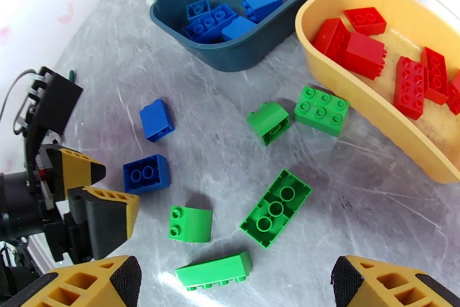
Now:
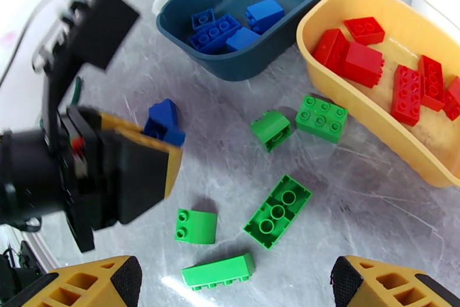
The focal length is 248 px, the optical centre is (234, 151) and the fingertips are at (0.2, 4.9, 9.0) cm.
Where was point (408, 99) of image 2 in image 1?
[411, 92]
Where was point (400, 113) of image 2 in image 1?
[403, 105]
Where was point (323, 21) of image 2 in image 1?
[323, 11]
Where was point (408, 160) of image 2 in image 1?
[411, 154]
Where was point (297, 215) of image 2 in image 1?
[296, 212]
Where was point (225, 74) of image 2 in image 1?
[221, 64]
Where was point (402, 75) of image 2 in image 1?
[404, 66]
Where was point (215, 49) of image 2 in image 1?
[210, 38]
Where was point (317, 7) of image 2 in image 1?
out of view
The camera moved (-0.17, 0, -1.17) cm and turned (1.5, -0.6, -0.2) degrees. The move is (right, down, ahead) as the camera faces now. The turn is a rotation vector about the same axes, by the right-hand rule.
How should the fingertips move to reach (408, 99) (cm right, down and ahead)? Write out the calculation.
In image 1: (411, 92)
Lens distortion: small
With the camera's turn undone = (411, 92) rotated by (-1.5, 0.6, 0.2) degrees = (414, 99)
Disparity in x = 414 - 408 = 6 px, too small to triangulate
Depth by eye ≈ 20.3 cm
Right of the camera ≈ 18.4 cm
Down from the camera ≈ -5.5 cm
From the fingertips = (right, down, depth) - fingertips = (18.4, -5.5, 20.3) - (0.2, 4.9, 9.0) = (18.2, -10.4, 11.3) cm
Between the fingers? no
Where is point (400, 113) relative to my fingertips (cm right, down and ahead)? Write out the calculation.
In image 1: (403, 105)
Lens distortion: small
With the camera's turn undone = (403, 105) rotated by (-1.5, 0.6, 0.2) degrees = (406, 112)
Disparity in x = 406 - 400 = 6 px, too small to triangulate
Depth by eye ≈ 20.3 cm
Right of the camera ≈ 16.9 cm
Down from the camera ≈ -3.9 cm
From the fingertips = (right, down, depth) - fingertips = (16.9, -3.9, 20.3) - (0.2, 4.9, 9.0) = (16.7, -8.8, 11.3) cm
Between the fingers? no
